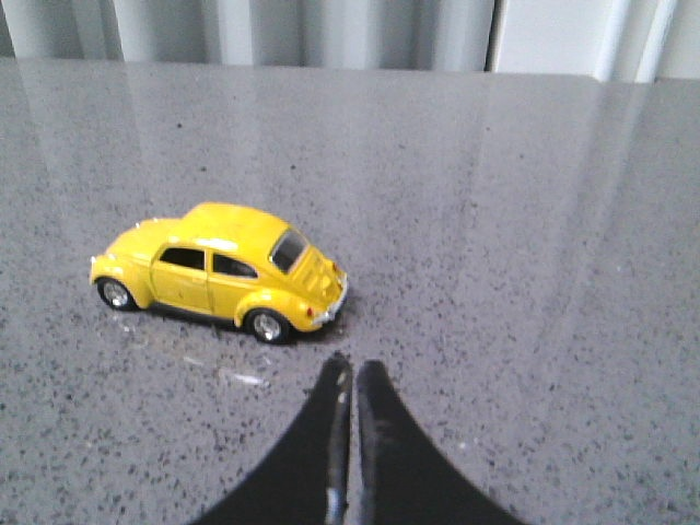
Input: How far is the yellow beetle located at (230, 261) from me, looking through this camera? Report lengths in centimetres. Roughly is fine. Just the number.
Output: 21
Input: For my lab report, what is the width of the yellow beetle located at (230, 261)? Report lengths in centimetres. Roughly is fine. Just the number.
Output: 5
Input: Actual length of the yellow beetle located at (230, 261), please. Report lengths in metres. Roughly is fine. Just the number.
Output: 0.10
